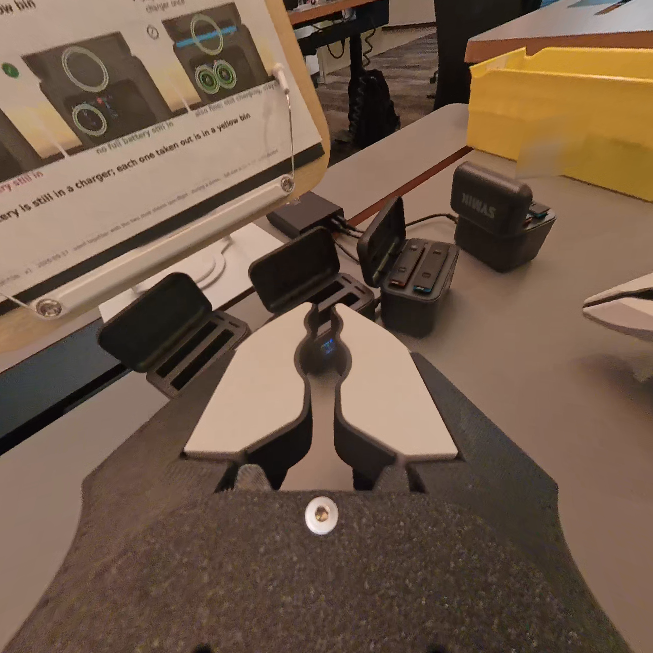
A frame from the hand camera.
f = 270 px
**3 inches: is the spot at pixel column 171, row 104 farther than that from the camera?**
yes

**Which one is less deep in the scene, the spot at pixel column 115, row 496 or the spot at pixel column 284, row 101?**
the spot at pixel column 115, row 496

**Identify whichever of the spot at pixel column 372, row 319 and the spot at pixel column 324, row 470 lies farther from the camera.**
the spot at pixel column 372, row 319

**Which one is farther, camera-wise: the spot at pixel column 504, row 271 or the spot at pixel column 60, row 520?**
the spot at pixel column 504, row 271

